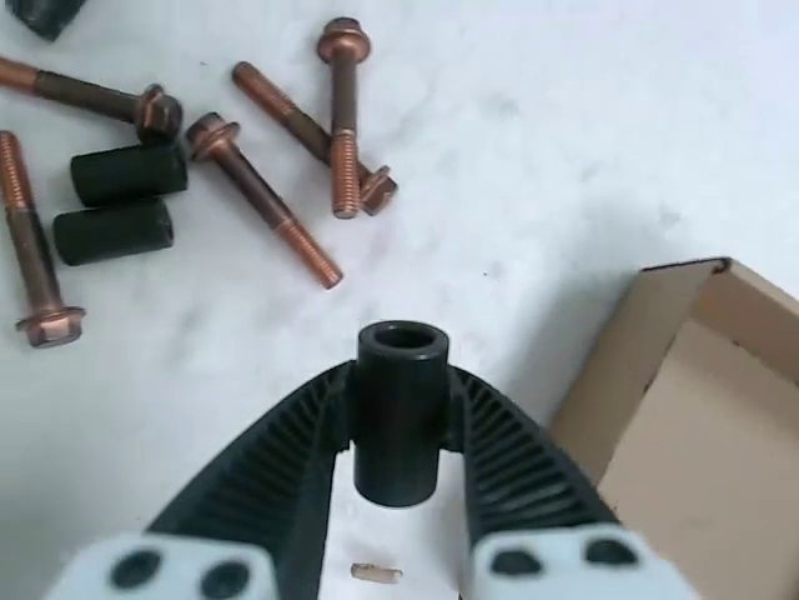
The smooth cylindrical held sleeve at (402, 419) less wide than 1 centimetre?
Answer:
no
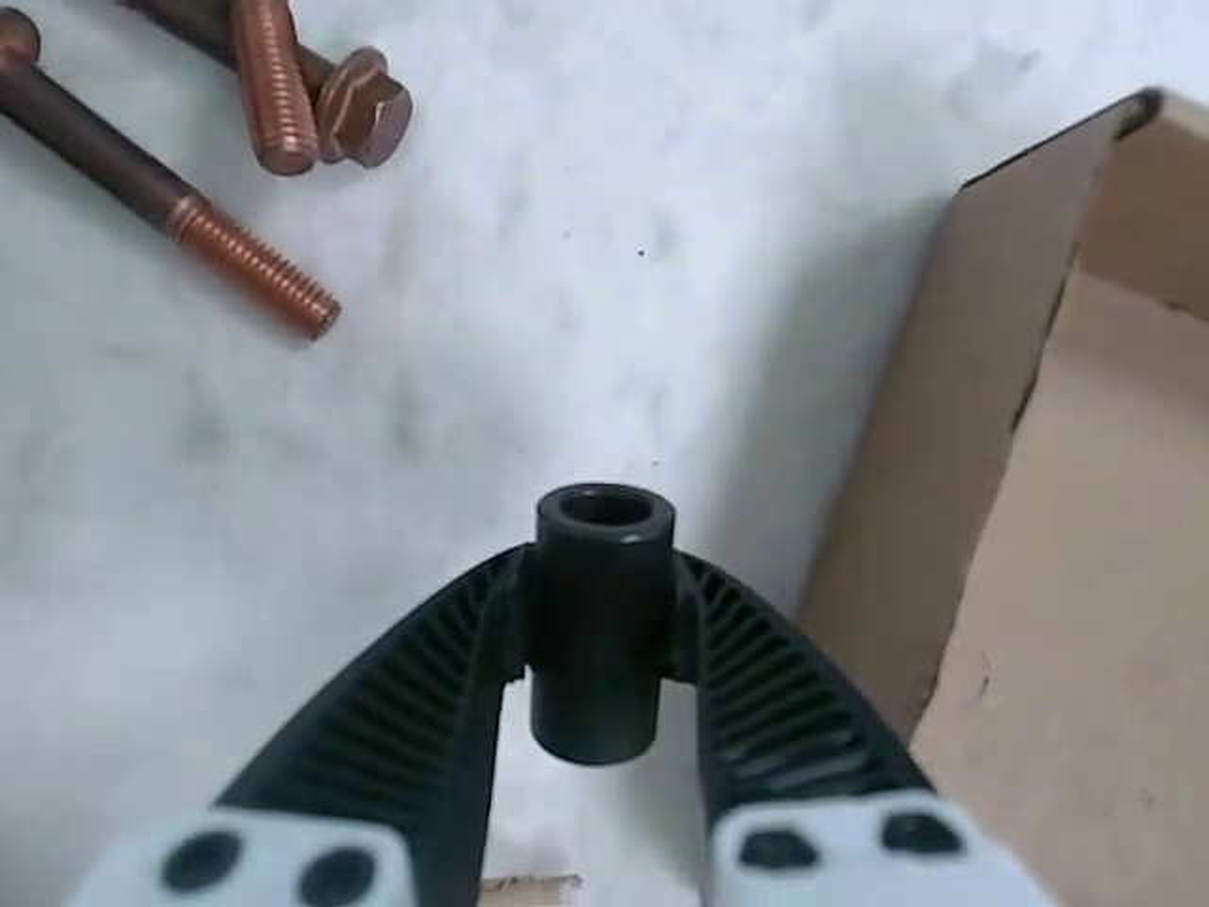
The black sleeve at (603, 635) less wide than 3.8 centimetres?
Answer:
yes
